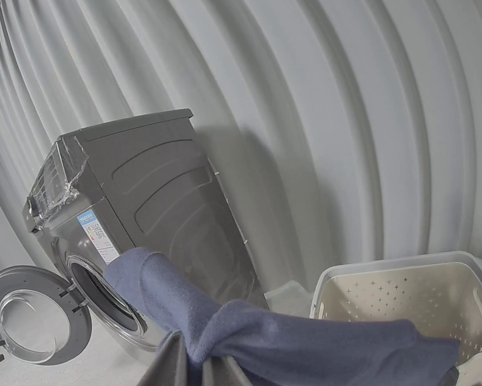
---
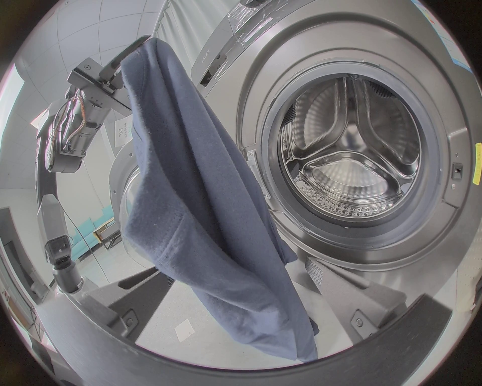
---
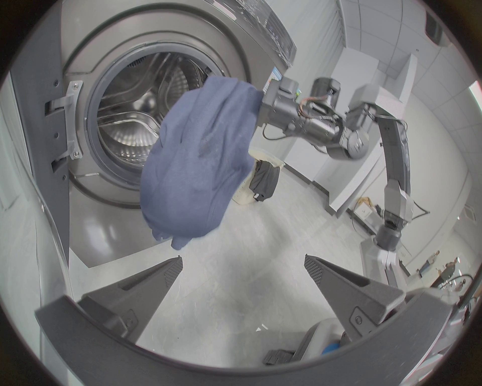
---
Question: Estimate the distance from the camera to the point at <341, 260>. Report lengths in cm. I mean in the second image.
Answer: 23.7

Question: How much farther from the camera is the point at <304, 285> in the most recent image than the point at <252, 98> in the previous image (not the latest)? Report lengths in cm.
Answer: 35.4

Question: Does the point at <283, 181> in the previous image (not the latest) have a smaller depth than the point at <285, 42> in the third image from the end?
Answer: Yep

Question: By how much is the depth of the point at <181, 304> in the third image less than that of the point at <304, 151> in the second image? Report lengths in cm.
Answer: 16.5

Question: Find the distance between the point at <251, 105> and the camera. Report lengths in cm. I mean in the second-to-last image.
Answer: 23.8

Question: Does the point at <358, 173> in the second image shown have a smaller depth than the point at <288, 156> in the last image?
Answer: Yep

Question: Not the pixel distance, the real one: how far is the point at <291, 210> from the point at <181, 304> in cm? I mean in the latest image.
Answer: 114.9

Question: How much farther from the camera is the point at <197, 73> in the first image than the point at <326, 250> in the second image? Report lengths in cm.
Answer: 41.2

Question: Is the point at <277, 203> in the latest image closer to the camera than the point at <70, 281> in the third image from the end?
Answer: Nope

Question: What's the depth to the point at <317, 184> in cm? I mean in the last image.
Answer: 249.1

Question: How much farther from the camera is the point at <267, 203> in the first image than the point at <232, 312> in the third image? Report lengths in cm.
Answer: 46.5

